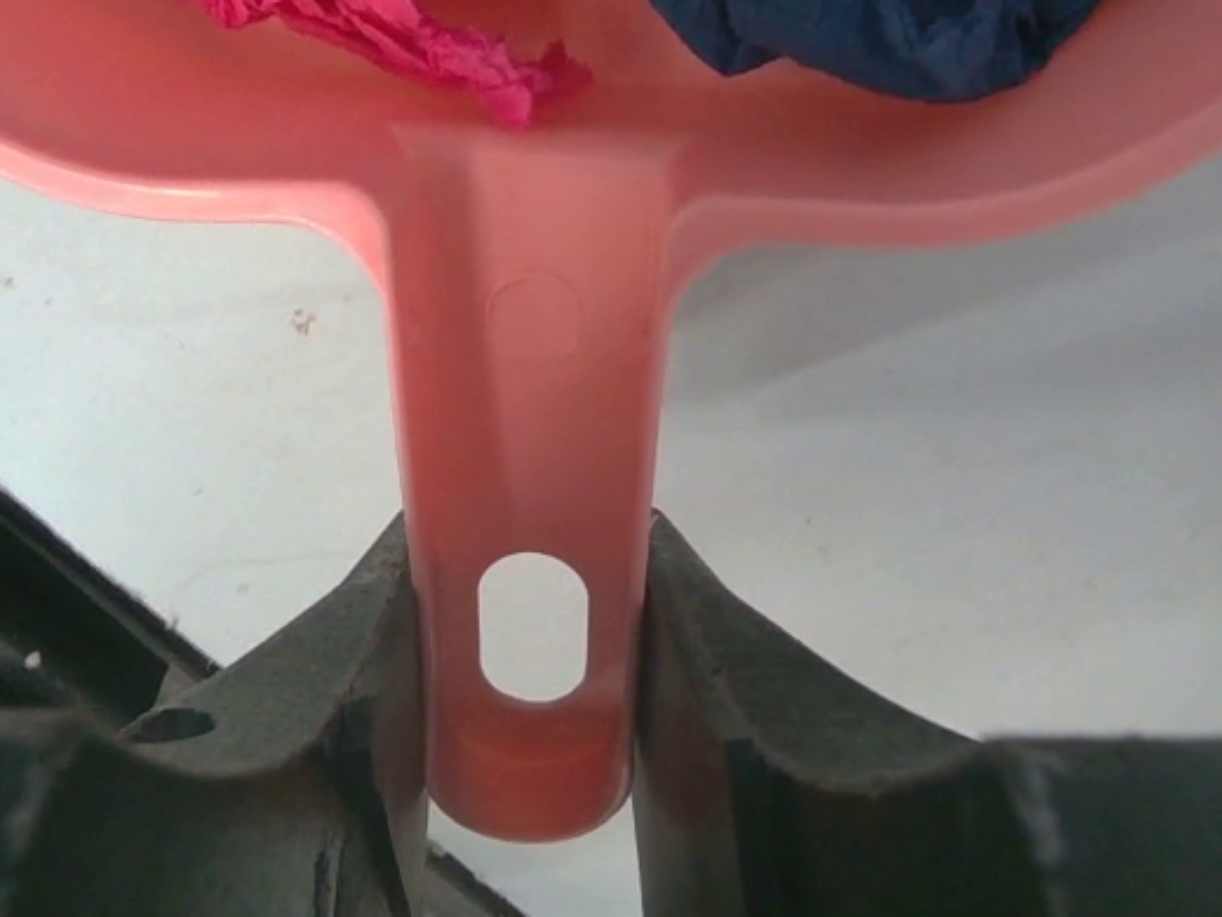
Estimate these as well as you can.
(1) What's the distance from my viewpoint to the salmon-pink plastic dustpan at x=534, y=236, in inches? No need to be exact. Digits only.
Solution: 4
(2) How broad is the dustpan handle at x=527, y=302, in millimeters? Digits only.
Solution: 25
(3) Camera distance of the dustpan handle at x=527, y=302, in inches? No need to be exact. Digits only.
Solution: 4
